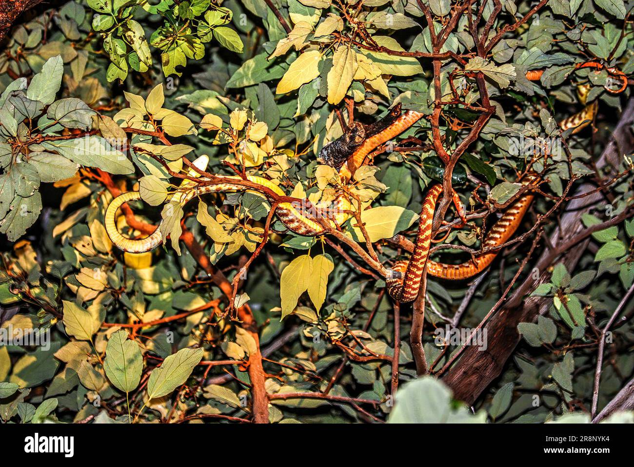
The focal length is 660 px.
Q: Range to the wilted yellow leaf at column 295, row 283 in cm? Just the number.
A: 75.5
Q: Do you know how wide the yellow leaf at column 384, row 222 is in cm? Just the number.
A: 3.8
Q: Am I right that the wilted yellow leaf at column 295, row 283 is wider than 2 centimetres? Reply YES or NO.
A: YES
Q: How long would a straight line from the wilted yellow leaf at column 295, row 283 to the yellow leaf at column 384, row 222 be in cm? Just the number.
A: 12.3
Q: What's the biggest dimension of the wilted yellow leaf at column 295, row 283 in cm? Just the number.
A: 7.7
